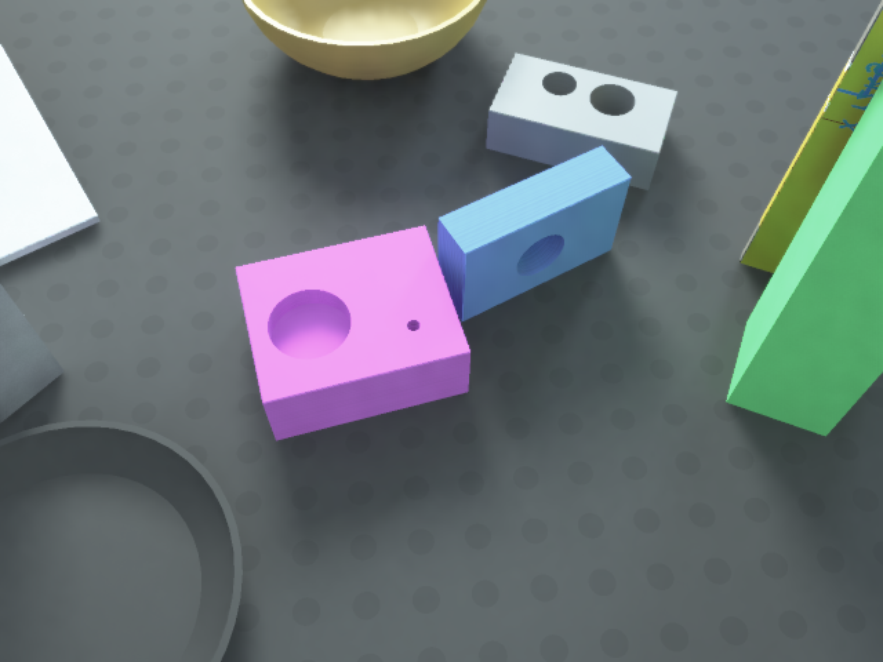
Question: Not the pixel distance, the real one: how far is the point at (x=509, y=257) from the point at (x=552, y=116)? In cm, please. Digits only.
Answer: 10.0

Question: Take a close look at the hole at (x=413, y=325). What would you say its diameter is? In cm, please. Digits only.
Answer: 0.6

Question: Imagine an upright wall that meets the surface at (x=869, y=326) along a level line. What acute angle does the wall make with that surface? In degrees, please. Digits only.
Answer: 0

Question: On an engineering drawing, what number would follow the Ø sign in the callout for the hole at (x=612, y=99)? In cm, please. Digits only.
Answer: 2.4

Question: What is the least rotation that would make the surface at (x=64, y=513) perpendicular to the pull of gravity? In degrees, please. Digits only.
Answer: 0

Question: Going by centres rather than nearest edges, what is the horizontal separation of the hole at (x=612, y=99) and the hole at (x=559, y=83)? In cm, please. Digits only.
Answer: 2.9

